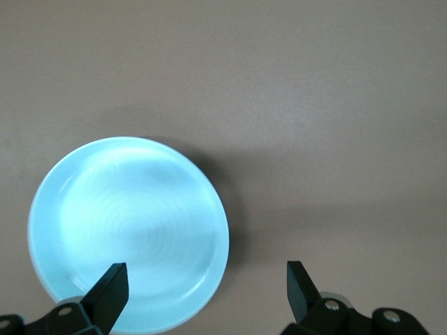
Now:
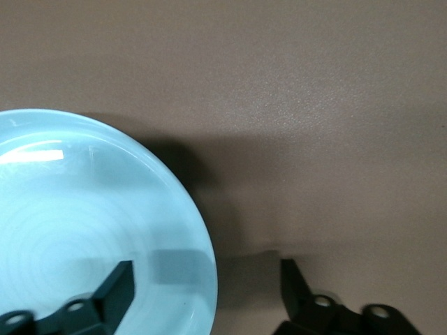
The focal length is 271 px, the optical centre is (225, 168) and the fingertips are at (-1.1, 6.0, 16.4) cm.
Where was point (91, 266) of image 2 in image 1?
[150, 234]
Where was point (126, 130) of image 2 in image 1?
[171, 146]
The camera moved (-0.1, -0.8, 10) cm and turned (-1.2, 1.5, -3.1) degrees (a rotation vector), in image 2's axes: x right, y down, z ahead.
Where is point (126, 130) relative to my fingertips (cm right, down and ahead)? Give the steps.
In image 1: (171, 146)
Lens distortion: small
With the camera's turn undone = (171, 146) rotated by (1.2, -1.5, 3.1) degrees = (165, 137)
Disparity in x = 165 − 126 = 39 px
Pixels from centre = 165 − 225 = -60 px
Depth = (focal length × move right − pixels from centre × move ahead) / disparity = (271 × (-0.1) − (-60) × 10) / 39 = (-27.1 − (-600)) / 39 = 572.9 / 39 = 14.7 cm
Right of the camera = (x − centre x) × depth / focal length = (126 − 225) × 14.7 / 271 = -5.4 cm
Down from the camera = (y − centre y) × depth / focal length = (130 − 168) × 14.7 / 271 = -2.1 cm
Offset = (right, down, depth) − fingertips = (-5.4, -2.1, 14.7) − (-1.1, 6.0, 16.4) = (-4.3, -8.1, -1.7) cm
Would the fingertips close on that exact spot? no
